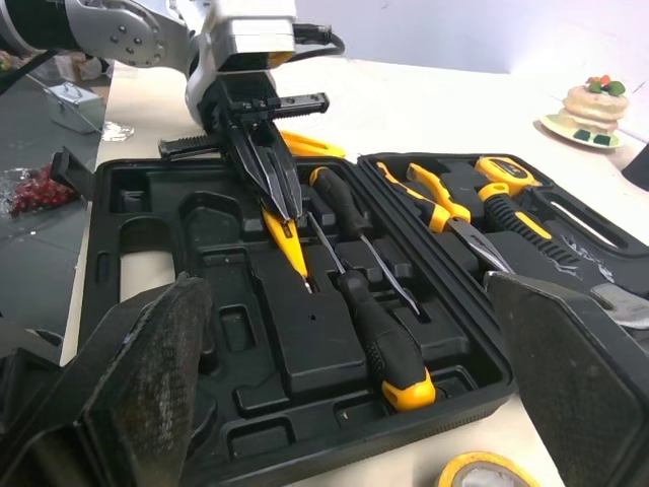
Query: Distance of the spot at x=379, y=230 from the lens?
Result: roughly 28.0 centimeters
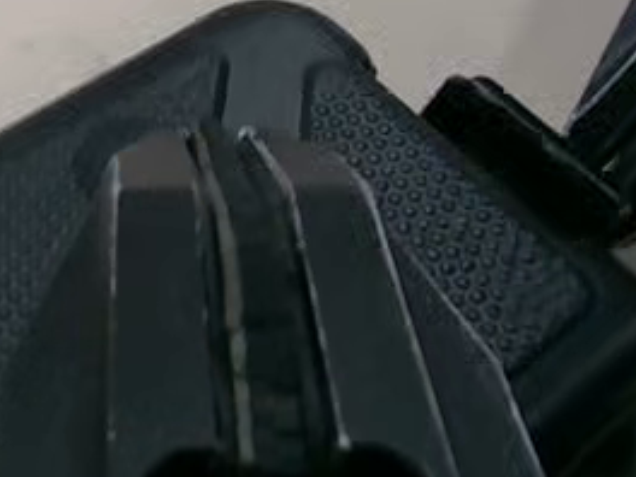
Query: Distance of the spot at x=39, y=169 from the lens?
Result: roughly 12.2 centimeters
